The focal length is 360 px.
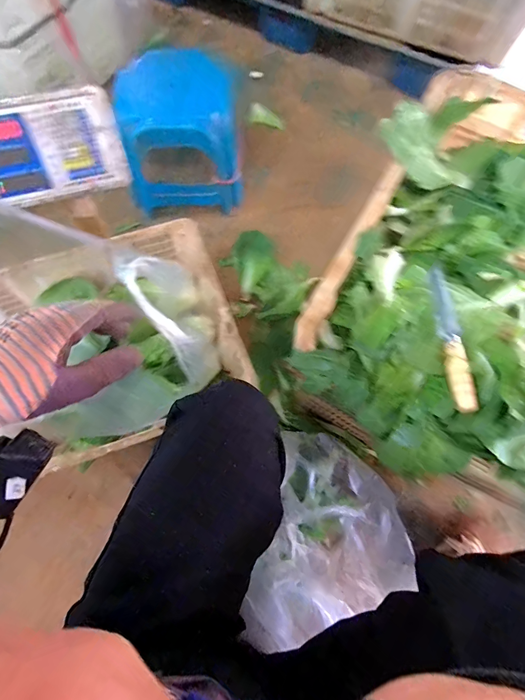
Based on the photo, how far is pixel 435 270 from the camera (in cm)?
51.9

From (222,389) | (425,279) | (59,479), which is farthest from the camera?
(59,479)

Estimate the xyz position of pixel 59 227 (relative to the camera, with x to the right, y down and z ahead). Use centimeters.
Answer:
(-33.2, -20.0, 59.1)

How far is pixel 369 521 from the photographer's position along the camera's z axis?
0.673m

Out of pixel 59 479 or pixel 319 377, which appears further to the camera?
pixel 59 479

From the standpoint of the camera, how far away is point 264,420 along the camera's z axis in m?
0.436

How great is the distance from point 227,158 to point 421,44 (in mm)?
684

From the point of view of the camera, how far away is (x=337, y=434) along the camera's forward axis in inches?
28.96

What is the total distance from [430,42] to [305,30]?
40.0 cm

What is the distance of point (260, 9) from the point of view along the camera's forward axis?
1156 mm

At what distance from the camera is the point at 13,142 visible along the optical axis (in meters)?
0.579

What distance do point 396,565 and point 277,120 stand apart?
1.151 m

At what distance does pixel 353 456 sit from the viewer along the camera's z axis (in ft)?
2.517

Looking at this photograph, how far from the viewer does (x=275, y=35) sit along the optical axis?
1201mm

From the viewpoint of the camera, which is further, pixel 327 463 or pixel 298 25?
pixel 298 25

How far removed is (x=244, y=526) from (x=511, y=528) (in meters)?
0.688

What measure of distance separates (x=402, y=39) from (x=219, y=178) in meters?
0.699

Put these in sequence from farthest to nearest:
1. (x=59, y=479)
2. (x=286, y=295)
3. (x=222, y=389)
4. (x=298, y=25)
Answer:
1. (x=298, y=25)
2. (x=286, y=295)
3. (x=59, y=479)
4. (x=222, y=389)

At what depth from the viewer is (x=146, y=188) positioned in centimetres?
89.2

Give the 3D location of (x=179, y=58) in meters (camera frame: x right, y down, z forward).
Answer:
(-0.187, -0.659, 0.819)

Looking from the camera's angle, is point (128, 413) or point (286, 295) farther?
point (286, 295)

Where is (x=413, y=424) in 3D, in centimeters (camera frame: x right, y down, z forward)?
(18.3, 9.1, 43.8)

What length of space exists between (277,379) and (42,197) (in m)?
0.562
